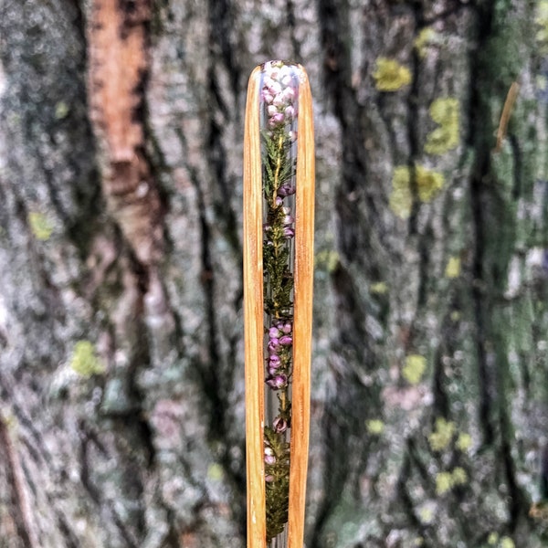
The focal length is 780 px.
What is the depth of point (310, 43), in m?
0.166
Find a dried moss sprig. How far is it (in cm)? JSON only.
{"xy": [279, 277], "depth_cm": 15.5}
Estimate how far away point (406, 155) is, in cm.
17.1
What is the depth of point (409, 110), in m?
0.170
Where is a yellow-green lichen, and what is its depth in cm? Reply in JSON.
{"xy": [446, 126], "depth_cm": 17.0}
